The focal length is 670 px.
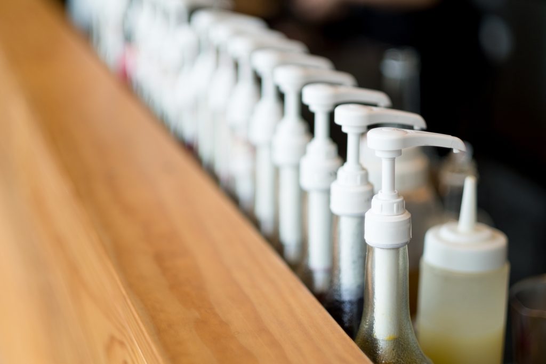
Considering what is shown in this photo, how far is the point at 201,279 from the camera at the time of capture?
1.82ft

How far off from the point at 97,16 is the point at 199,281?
1518 millimetres

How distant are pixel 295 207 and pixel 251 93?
17cm

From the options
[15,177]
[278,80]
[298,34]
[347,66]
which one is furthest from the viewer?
[298,34]

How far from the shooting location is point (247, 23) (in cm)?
83

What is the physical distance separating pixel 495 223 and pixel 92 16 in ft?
4.61

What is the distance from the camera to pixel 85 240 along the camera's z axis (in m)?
0.67

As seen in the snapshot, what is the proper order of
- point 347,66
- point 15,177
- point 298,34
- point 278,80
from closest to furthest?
point 278,80 → point 15,177 → point 347,66 → point 298,34

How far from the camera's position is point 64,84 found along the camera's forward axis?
1320 mm

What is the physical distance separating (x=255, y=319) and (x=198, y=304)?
0.18ft

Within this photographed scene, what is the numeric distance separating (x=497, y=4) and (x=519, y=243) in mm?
895

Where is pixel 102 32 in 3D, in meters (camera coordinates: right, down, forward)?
(-0.47, -0.41, 1.83)

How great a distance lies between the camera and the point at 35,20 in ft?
6.65

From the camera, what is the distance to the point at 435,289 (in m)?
0.53

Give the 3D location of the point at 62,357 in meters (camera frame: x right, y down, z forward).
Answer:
(-0.28, 0.23, 0.88)

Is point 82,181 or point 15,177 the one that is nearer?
point 82,181

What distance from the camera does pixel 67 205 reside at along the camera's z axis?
772 millimetres

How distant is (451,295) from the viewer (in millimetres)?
525

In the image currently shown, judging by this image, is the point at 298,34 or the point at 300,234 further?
the point at 298,34

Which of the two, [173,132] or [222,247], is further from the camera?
[173,132]

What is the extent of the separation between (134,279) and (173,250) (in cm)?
7

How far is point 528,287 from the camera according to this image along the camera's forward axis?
673 millimetres

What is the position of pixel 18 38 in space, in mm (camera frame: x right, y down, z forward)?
(-684, -387, 1799)
